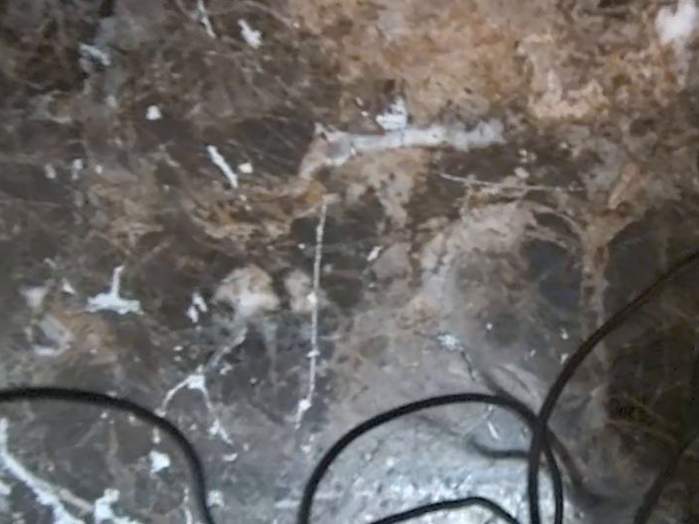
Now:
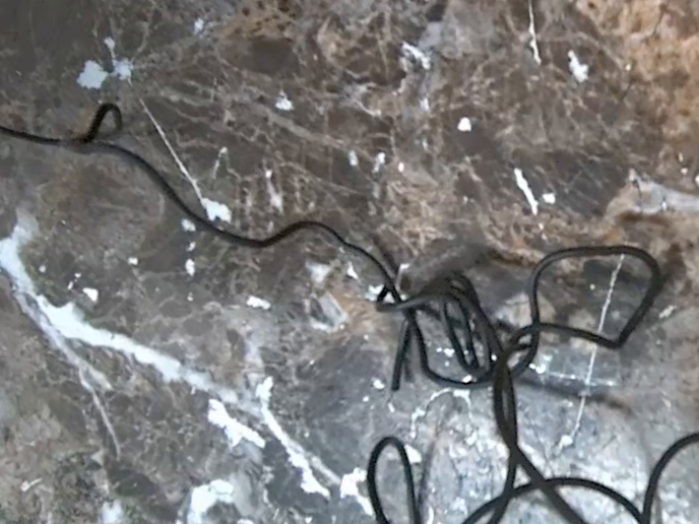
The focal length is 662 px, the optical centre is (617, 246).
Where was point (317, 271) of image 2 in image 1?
[33, 295]
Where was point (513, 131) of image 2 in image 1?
[200, 109]
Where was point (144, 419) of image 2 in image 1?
out of view
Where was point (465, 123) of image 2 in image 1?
[153, 111]
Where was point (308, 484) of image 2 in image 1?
[61, 519]
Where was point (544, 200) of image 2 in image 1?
[242, 171]
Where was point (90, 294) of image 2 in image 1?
out of view
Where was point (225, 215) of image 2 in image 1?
out of view
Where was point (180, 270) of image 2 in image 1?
out of view
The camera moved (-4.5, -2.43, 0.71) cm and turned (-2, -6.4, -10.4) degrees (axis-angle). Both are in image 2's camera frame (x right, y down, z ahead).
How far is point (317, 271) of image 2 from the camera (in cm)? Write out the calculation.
Match in image 1: (33, 295)
Lens distortion: small
With the camera's turn undone = (33, 295) rotated by (2, 6.4, 10.4) degrees = (155, 178)
Parallax in x = 155 − 317 = -162 px
Pixels from centre = 155 − 617 = -462 px
Depth = (focal length × move right − pixels from centre × move ahead) / parallax = (662 × (-4.5) − (-462) × 0.71) / (-162) = (-2979 − (-328.02)) / (-162) = -2650.98 / (-162) = 16.4 cm
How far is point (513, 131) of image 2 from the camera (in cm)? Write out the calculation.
Match in image 1: (200, 109)
Lens distortion: small, but non-square pixels can throw off triangulation
Depth by eye ≈ 14.6 cm
